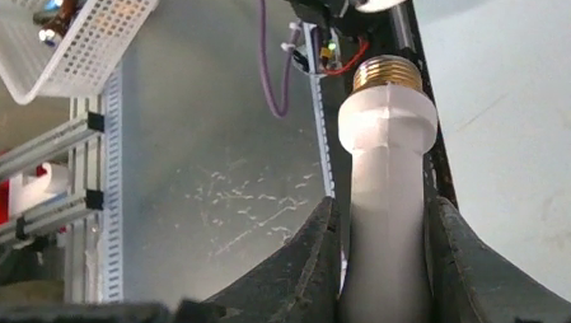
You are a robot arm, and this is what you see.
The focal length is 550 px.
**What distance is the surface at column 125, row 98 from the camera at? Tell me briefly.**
Estimated at 87.8 centimetres.

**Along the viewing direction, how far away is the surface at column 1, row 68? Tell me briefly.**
I'd say 89.6 centimetres.

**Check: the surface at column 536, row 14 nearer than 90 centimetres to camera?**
Yep.

